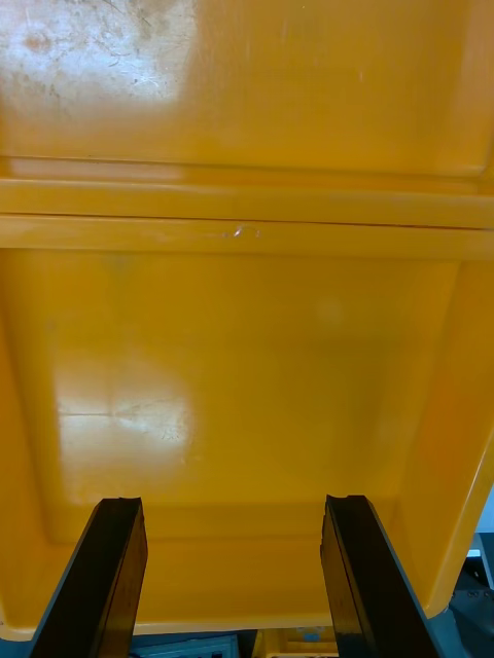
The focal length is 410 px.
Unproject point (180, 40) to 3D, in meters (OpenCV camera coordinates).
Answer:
(-0.029, -0.144, 0.207)

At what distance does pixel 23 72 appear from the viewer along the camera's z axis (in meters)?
0.208

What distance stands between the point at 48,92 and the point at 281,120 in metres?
0.126

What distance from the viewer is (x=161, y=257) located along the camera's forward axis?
25.0cm

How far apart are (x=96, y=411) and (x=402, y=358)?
0.739 ft

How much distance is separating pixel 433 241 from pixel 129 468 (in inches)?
10.45

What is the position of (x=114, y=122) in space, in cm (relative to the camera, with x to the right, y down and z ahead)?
(-6.7, -10.8, 22.0)

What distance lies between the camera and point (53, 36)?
202 mm

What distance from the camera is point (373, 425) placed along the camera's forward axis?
31.4cm

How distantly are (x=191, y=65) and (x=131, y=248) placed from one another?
0.356 feet

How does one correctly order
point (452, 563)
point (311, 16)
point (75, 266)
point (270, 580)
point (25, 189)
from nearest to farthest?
point (25, 189) → point (311, 16) → point (75, 266) → point (452, 563) → point (270, 580)

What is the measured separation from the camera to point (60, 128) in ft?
0.719

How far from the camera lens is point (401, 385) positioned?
0.300 metres

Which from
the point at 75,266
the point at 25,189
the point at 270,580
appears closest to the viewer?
the point at 25,189

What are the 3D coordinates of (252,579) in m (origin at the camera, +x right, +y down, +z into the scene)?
(0.013, 0.210, 0.323)

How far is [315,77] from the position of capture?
0.714 feet

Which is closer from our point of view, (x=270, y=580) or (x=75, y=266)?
(x=75, y=266)

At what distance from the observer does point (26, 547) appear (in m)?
0.312

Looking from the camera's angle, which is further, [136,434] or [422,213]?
[136,434]

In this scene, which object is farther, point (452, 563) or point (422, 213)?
point (452, 563)

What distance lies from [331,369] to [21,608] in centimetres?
29.3

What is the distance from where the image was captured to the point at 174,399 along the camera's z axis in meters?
0.292

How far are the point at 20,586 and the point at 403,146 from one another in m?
0.408
